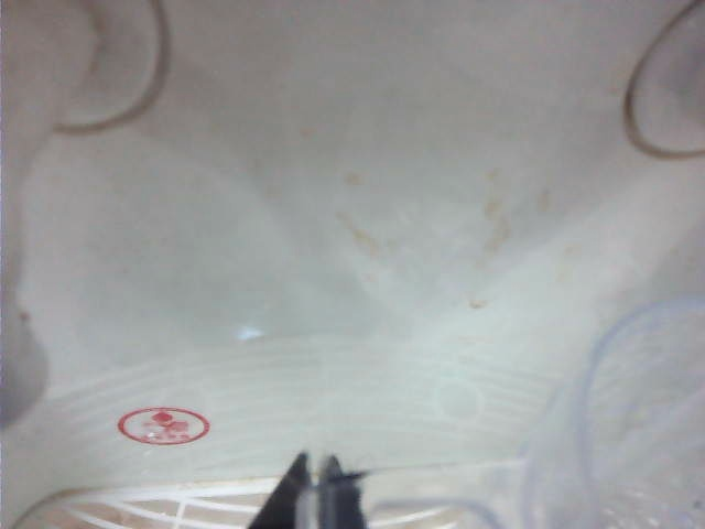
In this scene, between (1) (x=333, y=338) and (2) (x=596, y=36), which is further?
(1) (x=333, y=338)

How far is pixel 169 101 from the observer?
0.246 feet

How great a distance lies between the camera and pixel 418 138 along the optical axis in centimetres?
8.4

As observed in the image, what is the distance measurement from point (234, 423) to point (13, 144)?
0.346ft

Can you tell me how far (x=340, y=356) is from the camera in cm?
13.3

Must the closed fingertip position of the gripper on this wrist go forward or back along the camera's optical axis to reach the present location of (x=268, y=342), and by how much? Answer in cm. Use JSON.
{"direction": "forward", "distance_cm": 3.0}

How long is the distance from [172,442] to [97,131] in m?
0.117

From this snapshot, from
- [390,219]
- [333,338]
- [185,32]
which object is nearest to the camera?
[185,32]

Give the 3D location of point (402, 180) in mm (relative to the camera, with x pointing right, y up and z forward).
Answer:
(7, 16, 90)

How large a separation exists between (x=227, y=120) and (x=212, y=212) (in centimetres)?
2.0

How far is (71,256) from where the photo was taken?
97 mm

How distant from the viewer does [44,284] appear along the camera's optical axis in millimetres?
102

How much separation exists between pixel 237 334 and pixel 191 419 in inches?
1.89

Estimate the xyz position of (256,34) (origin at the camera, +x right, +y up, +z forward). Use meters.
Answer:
(-0.015, 0.032, 0.069)

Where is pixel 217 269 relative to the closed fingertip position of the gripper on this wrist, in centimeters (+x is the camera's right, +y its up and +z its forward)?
(-2.1, 3.7, 0.8)

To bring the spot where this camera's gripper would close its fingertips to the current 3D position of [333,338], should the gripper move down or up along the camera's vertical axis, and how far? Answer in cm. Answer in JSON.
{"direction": "up", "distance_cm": 1.9}

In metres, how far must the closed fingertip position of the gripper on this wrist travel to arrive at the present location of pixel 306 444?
0.082

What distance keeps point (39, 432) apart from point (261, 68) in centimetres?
13.8

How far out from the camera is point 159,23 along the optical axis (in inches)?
2.62

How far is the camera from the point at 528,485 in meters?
0.204

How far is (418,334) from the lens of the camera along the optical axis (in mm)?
129

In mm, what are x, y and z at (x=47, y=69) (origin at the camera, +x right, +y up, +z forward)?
(-43, 27, 69)

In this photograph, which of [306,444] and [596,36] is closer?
[596,36]

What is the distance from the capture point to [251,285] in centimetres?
10.8

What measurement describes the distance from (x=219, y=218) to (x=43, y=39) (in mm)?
38

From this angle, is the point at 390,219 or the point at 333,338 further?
the point at 333,338

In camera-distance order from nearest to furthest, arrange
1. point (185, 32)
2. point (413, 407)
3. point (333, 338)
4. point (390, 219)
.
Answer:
point (185, 32) < point (390, 219) < point (333, 338) < point (413, 407)
